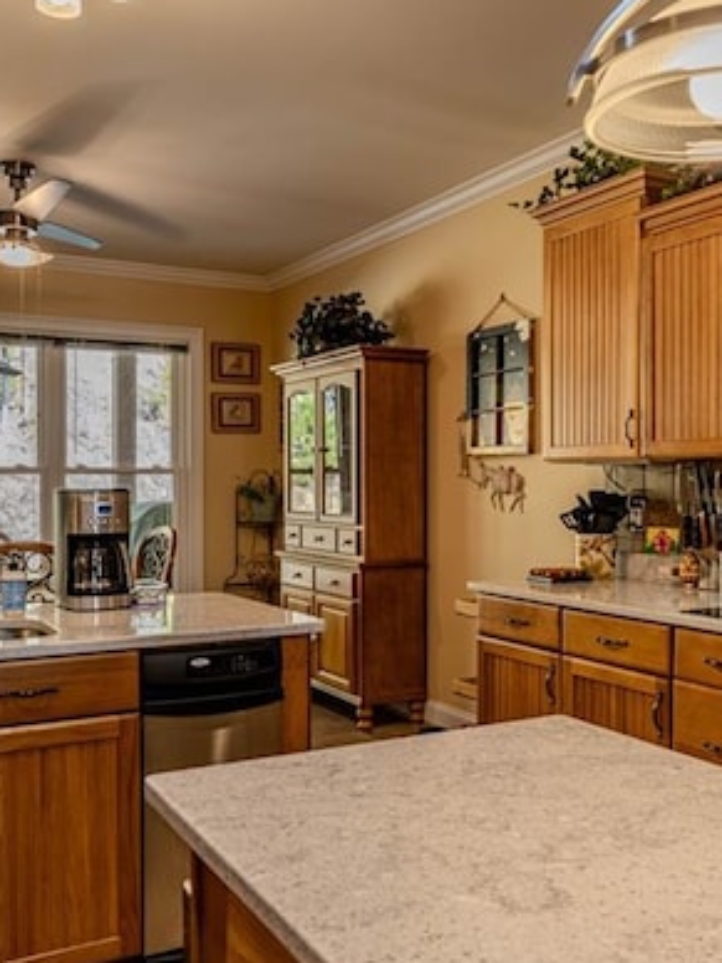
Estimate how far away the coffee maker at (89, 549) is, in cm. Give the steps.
Opposite edges: (93, 488), (94, 610)
True size ≈ 35.4 cm
Apparent size = √((94 − 93)² + (610 − 488)²) = 122 px
Focal length ≈ 970 px
Depth = focal length × true size / apparent size = 970 × 35.4 / 122 = 281.5 cm
